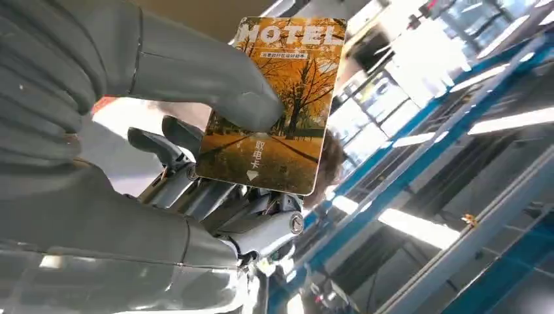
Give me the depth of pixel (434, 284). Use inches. 87.0 inches
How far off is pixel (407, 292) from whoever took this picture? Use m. 2.229 meters
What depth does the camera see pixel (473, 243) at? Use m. 2.210 meters
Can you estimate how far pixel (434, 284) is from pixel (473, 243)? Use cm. 44.9 centimeters
